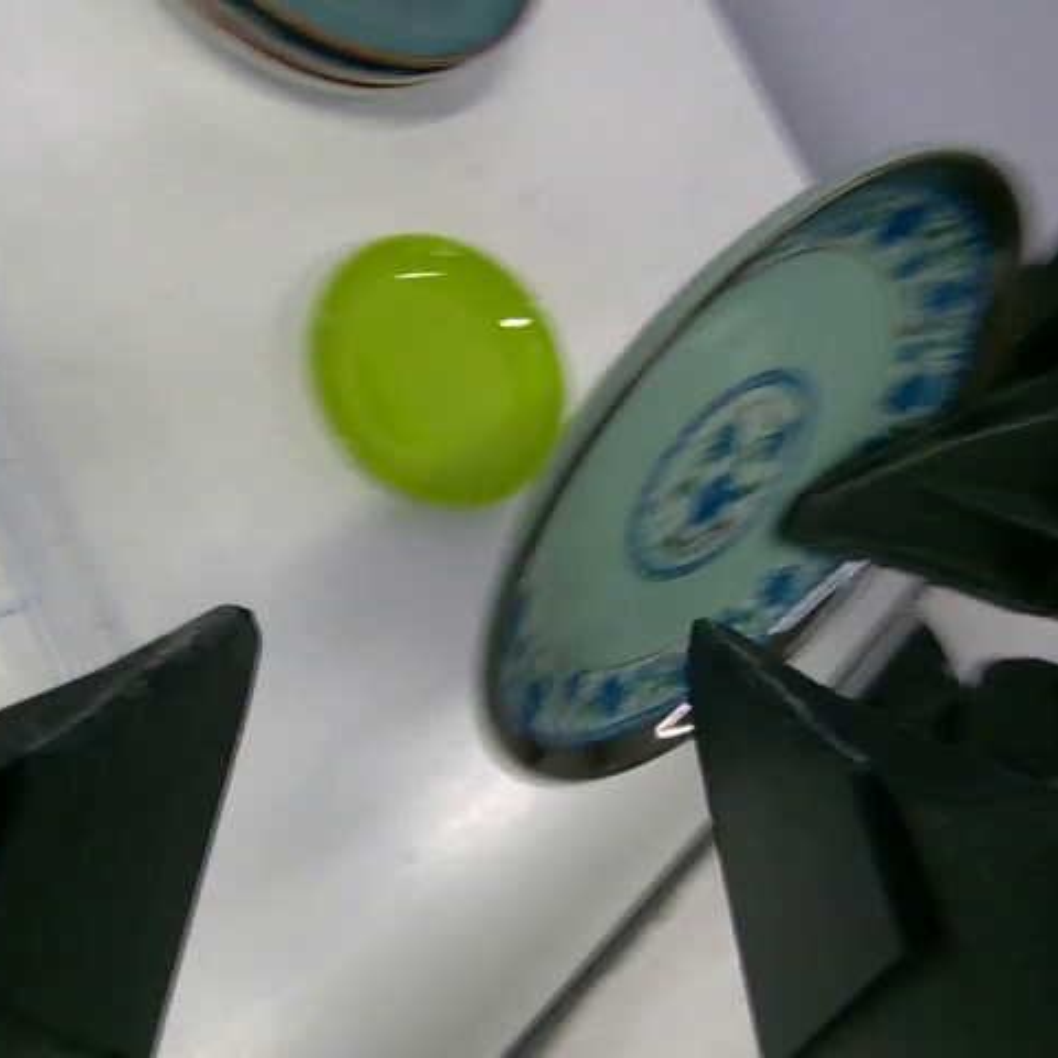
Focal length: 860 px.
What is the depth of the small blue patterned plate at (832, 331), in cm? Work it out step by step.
Physical size ≈ 12.8 cm
Opposite edges: (518, 758), (952, 153)
Size in pixels = √((952 − 518)² + (758 − 153)²) = 745 px
Depth = focal length × physical size ÷ size in pixels = 860 × 12.8 ÷ 745 = 14.8 cm
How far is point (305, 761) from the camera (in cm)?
39.4
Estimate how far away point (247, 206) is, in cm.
42.5
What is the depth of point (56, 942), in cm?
8.7
